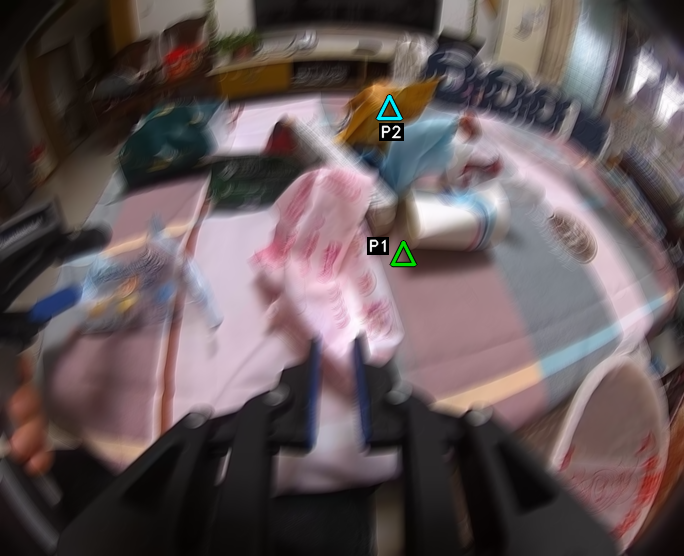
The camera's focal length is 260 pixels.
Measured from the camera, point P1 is 20.6 cm away.
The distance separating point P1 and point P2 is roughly 13.0 cm.
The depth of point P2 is 19.3 cm.
